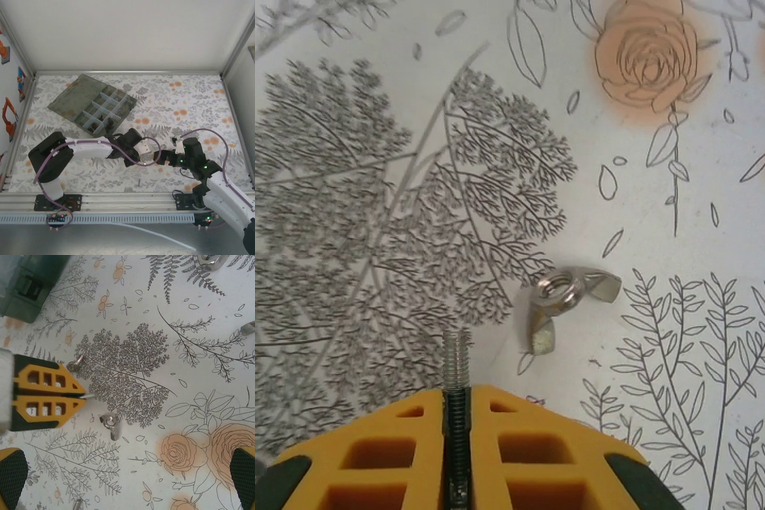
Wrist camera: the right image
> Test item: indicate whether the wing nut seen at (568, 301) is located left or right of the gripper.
Right.
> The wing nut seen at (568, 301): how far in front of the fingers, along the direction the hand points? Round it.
2 cm.
